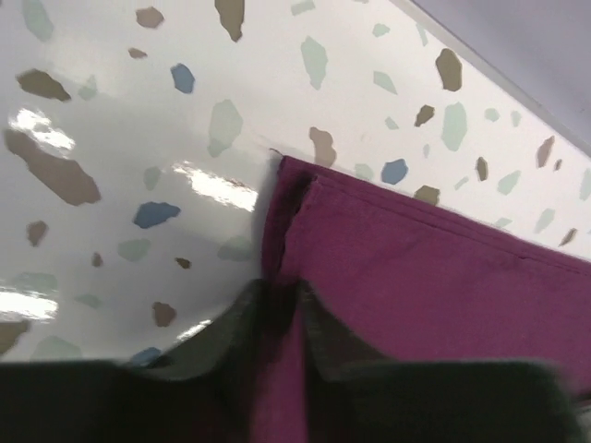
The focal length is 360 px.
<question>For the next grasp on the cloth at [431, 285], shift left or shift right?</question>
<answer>I'm going with right.</answer>
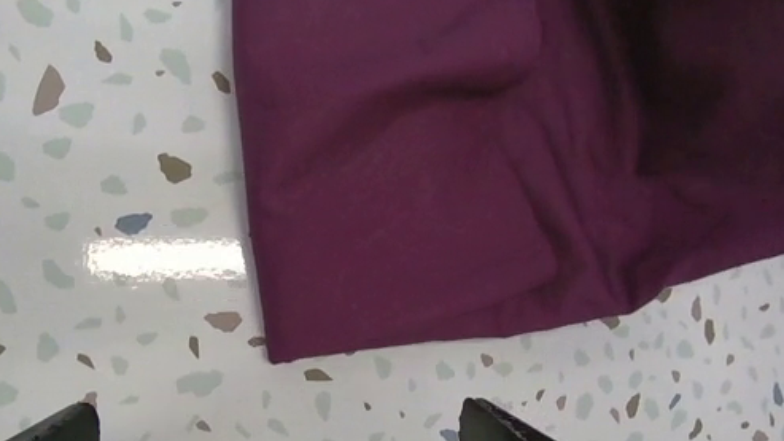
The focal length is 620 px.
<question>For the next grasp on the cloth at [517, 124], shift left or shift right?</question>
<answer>I'm going with right.</answer>
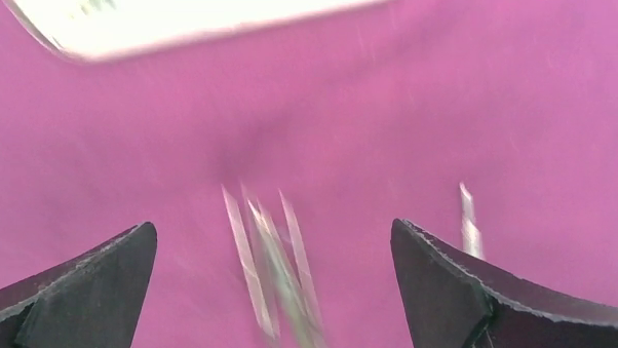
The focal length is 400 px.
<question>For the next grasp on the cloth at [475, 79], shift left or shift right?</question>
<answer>I'm going with right.</answer>
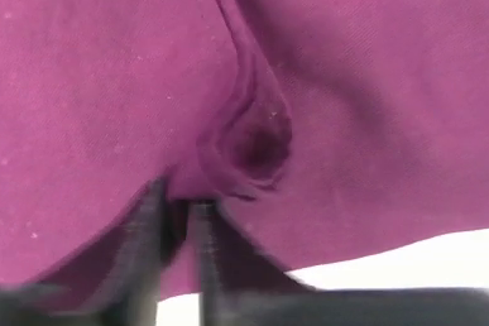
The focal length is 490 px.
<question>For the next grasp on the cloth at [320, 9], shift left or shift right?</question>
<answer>I'm going with right.</answer>
